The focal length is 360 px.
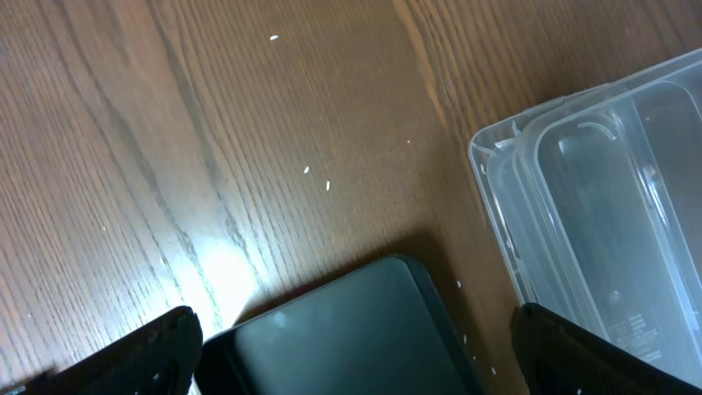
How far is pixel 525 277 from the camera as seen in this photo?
0.294 m

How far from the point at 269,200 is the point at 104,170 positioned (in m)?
0.140

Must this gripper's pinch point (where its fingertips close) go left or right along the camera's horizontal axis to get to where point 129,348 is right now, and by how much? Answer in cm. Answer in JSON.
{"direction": "left", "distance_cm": 4.4}

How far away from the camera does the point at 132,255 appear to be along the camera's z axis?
11.61 inches

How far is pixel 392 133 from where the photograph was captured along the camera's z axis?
0.294 meters

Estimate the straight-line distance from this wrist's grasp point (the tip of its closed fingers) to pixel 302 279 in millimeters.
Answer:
207

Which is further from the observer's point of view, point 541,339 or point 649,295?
point 649,295

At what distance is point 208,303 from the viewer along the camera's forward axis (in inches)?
11.64

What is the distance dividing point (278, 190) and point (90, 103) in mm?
172

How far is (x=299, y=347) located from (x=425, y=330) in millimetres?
105

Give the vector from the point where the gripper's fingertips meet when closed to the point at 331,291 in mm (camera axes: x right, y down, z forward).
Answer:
(-17, 43, 199)

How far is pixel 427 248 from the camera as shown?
0.969 feet

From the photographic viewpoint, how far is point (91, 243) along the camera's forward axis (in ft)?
0.966

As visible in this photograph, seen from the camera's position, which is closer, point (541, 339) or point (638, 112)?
point (541, 339)

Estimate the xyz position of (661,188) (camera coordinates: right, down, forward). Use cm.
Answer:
(25.5, -0.8, 29.1)

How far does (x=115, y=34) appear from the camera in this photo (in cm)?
29.1

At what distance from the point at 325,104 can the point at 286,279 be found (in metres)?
0.148

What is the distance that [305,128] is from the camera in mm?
294

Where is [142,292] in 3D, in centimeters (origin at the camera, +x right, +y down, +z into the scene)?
(-17.7, 7.9, 29.5)

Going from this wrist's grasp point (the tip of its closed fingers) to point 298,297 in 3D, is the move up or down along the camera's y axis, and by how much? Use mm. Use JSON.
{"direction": "down", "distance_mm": 49}

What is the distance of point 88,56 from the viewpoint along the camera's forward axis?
0.292 meters

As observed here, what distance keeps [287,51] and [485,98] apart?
6.60 inches

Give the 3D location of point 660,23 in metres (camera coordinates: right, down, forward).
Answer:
(0.256, -0.146, 0.294)

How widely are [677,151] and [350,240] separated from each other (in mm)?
280

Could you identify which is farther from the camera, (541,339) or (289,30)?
(289,30)
